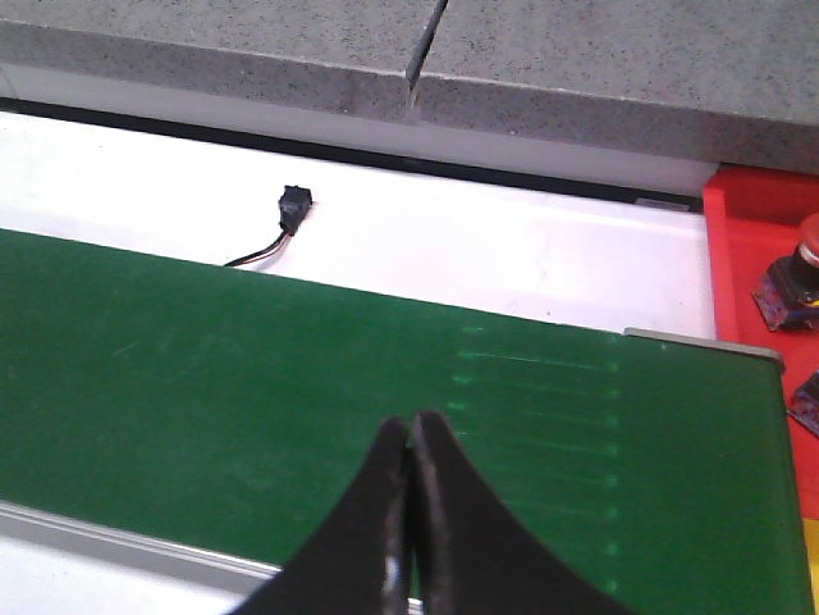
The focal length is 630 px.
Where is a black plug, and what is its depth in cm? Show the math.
Position in the image: (297, 199)
Edge pixels: (282, 229), (302, 188)
Size in pixels = √((302 − 282)² + (229 − 188)²) = 46 px
Physical size ≈ 3.6 cm
Distance = focal length × physical size / size in pixels = 630 × 3.6 / 46 = 49.3 cm
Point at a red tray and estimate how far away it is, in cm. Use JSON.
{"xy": [755, 205], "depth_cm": 45.4}
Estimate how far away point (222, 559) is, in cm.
26.6
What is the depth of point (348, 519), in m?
0.08
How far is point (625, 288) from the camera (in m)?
0.43
